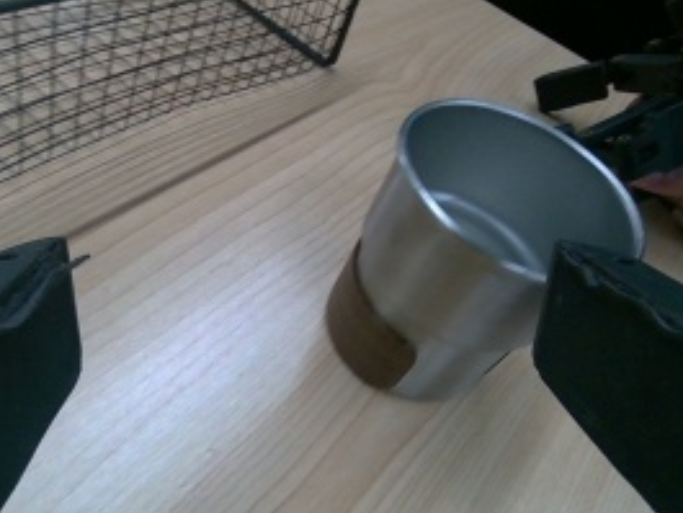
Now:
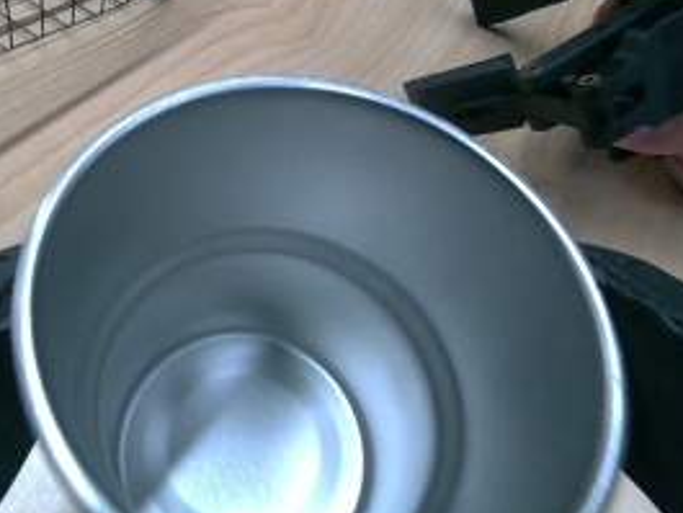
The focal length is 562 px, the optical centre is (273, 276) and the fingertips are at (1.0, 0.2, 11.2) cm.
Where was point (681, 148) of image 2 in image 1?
[682, 191]
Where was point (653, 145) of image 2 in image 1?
[663, 187]
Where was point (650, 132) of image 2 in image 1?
[662, 178]
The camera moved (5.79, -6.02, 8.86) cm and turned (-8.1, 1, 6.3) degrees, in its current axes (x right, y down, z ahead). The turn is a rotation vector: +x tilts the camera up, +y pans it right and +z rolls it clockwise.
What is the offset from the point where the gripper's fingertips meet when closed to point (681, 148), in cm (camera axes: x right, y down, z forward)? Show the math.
In image 1: (682, 191)
Lens distortion: small
Corrected for the turn = (682, 191) rotated by (8.1, -1, -6.3) degrees = (666, 63)
Parallax in y = 63 - 148 = -85 px
Pixels from centre = 63 - 276 = -213 px
Depth = (focal length · move down - pixels from centre · move ahead) / parallax = (562 · (-6.02) - (-213) · 8.86) / (-85) = (-3383.24 - (-1887.18)) / (-85) = -1496.06 / (-85) = 17.6 cm
Right of the camera ≈ 13.0 cm
Down from the camera ≈ -4.0 cm
Offset = (right, down, depth) - fingertips = (13.0, -4.0, 17.6) - (1.0, 0.2, 11.2) = (12.0, -4.2, 6.4) cm
If I closed now, would that point be between the fingertips? no
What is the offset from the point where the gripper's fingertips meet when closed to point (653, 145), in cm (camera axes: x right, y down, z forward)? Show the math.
In image 1: (663, 187)
Lens distortion: small
Corrected for the turn = (663, 187) rotated by (8.1, -1, -6.3) degrees = (647, 61)
Parallax in y = 61 - 145 = -84 px
Pixels from centre = 61 - 276 = -215 px
Depth = (focal length · move down - pixels from centre · move ahead) / parallax = (562 · (-6.02) - (-215) · 8.86) / (-84) = (-3383.24 - (-1904.9)) / (-84) = -1478.34 / (-84) = 17.6 cm
Right of the camera = (x - centre x) · depth / focal length = (653 - 273) · 17.6 / 562 = 11.9 cm
Down from the camera = (y - centre y) · depth / focal length = (145 - 276) · 17.6 / 562 = -4.1 cm
Offset = (right, down, depth) - fingertips = (11.9, -4.1, 17.6) - (1.0, 0.2, 11.2) = (10.9, -4.3, 6.4) cm
If I closed now, would that point be between the fingertips? no
